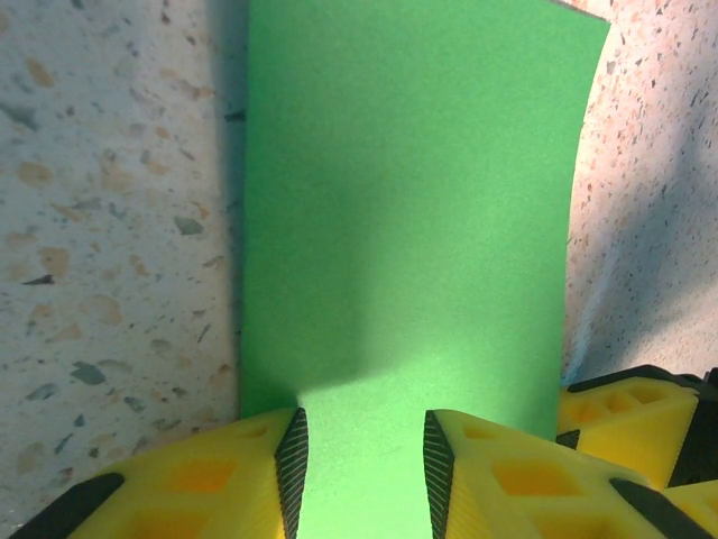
Q1. What depth does the camera see the paper at (410, 202) at?
A1. 9.0 cm.

Q2. Find which of pixel (148, 485) and pixel (449, 209) lies farther from the camera.
A2. Pixel (449, 209).

Q3. Can you tell me whether pixel (264, 280) or pixel (664, 455) is closer to the camera?
A3. Pixel (264, 280).

Q4. Work out how far the paper at (410, 202) is from pixel (148, 485).
A4. 6.6 cm.

Q5. Any idea how far pixel (664, 455) is from pixel (206, 362)?
A5. 15.4 cm.

Q6. Work out which of pixel (206, 362) and pixel (604, 131) is closer to the camera.
A6. Pixel (206, 362).

